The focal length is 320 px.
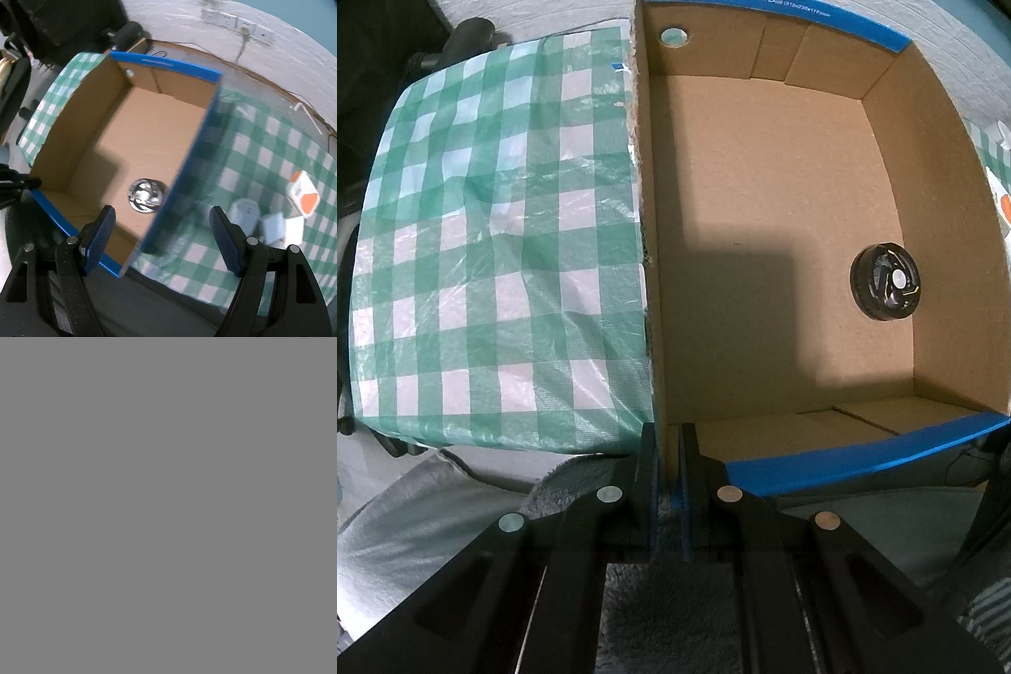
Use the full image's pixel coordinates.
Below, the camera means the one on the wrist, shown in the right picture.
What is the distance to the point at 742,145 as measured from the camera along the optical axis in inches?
8.43

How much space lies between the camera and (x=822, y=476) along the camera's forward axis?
102mm

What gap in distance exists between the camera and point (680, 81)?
214 millimetres

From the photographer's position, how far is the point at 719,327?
0.211 metres

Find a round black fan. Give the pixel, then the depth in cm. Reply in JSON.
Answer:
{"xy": [885, 282], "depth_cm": 19.1}

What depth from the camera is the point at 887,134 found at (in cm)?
20.0

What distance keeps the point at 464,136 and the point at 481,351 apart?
0.208 meters

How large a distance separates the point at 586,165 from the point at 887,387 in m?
0.300

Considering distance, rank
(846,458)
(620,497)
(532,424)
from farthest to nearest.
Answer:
(532,424) → (846,458) → (620,497)

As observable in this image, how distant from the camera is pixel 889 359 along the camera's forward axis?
0.217 m

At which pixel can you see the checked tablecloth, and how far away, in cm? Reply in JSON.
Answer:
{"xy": [496, 258], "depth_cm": 21.5}

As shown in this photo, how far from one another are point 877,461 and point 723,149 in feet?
0.752

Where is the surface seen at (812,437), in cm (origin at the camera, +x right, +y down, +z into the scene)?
(7.7, 5.4, 15.7)

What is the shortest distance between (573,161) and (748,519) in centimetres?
25.9

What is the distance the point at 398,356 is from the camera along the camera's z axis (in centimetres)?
20.5

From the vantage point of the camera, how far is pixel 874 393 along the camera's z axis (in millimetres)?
216

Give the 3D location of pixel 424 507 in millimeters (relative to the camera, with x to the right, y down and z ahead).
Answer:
(-478, 323, 403)

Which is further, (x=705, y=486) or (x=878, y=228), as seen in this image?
(x=878, y=228)

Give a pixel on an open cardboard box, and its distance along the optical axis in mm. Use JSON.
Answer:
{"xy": [771, 218], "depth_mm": 215}
